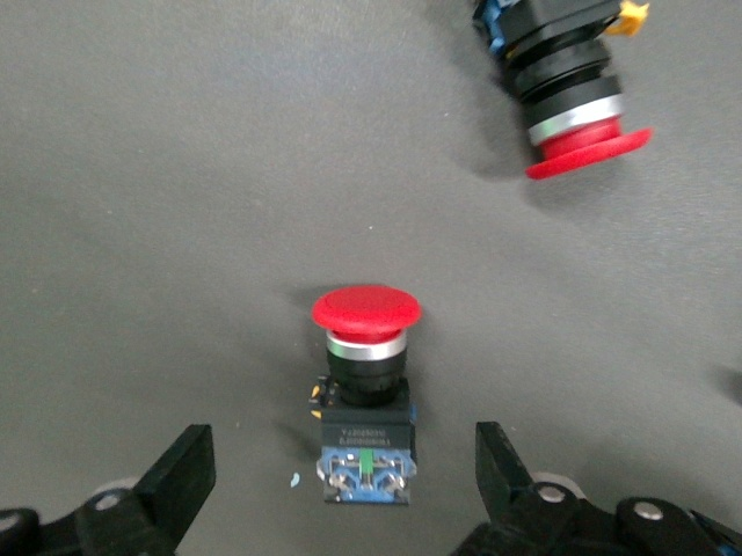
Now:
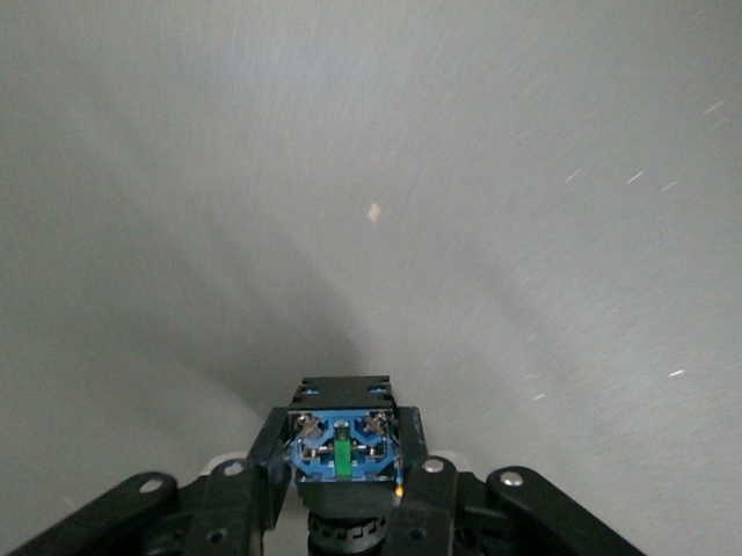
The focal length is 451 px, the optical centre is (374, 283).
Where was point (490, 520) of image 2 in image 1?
on the gripper
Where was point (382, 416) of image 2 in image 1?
moved
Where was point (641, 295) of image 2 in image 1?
out of view
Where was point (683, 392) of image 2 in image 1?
out of view
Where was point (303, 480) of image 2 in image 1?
moved
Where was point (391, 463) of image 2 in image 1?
moved
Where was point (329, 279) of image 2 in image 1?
out of view
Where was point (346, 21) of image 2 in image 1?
out of view
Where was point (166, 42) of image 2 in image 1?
out of view
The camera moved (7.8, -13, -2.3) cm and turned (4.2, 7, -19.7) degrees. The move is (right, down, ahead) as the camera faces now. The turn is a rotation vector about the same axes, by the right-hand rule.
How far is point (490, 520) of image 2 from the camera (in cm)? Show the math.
Match in image 1: it moves with the camera, so can't triangulate
Depth ~ 10.5 cm
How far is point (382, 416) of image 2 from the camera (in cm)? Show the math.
Match in image 1: it moved, so can't triangulate
Depth ~ 14.4 cm
